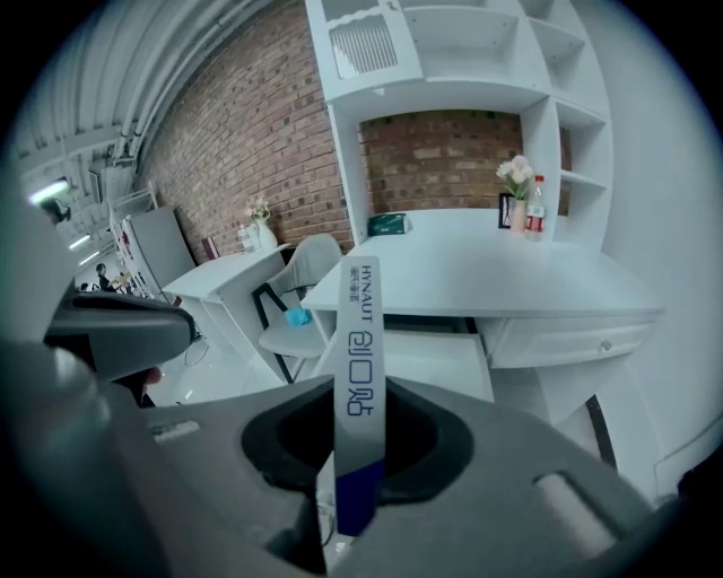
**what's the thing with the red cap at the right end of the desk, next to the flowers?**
a plastic bottle

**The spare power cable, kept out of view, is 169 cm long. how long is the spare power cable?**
The spare power cable is 169 cm long.

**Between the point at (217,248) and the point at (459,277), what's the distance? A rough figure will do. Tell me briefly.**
190 centimeters

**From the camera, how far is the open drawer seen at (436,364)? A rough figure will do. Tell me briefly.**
Maybe 37 centimeters.

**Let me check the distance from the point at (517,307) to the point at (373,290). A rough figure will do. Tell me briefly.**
28 centimeters

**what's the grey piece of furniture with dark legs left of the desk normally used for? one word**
sitting

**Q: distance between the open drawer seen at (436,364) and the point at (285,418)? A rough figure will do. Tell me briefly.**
That's roughly 40 centimeters.

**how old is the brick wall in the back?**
Can't tell the wall's age from a photo.

